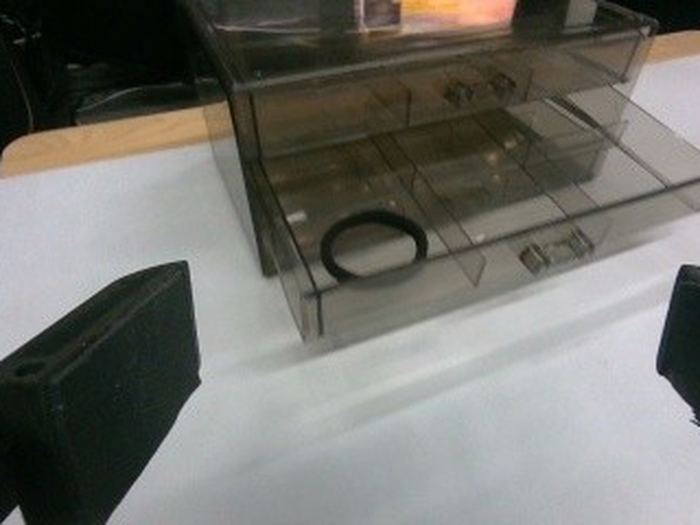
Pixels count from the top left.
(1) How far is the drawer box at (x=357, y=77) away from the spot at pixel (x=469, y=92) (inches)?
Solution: 2.3 inches
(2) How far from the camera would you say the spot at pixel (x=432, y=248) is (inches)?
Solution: 10.8 inches
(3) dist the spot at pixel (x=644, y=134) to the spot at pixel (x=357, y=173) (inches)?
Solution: 6.7 inches
